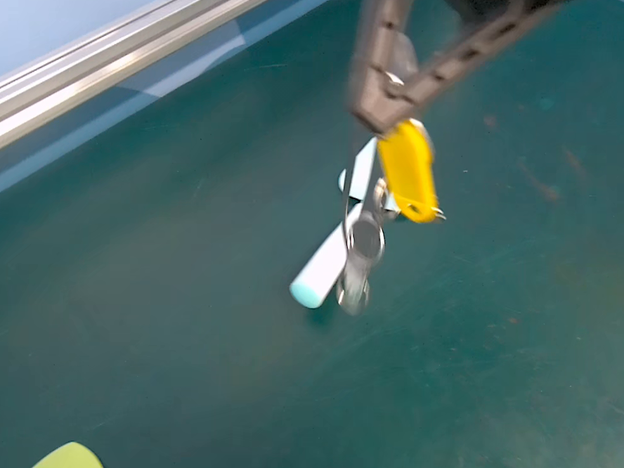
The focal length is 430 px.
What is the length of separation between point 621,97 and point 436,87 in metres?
0.416

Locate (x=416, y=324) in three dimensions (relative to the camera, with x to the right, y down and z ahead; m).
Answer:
(0.082, 0.067, 0.318)

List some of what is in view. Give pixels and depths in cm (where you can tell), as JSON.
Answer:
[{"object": "yellow tag", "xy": [408, 177], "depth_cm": 16.5}, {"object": "pale blue trowel", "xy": [323, 269], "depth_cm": 32.6}, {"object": "silver key", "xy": [362, 253]}]

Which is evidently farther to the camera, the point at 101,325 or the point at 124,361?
the point at 101,325

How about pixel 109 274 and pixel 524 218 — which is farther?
pixel 109 274

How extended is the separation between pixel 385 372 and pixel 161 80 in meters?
0.380

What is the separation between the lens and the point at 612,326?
0.937ft

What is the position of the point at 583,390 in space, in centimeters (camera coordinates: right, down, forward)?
(19.5, 10.5, 26.4)

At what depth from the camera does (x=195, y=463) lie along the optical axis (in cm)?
29.5

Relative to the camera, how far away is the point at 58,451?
0.316 m

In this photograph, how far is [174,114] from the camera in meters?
0.504

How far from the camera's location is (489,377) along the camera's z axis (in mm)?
284

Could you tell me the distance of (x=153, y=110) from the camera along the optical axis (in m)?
0.512

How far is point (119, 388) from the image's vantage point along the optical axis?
33.7 centimetres

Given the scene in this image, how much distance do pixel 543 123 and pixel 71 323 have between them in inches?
18.11

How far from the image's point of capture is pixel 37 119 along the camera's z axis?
42.4 cm

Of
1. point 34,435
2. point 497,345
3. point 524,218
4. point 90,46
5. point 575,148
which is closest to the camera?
point 497,345

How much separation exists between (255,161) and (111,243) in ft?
0.466
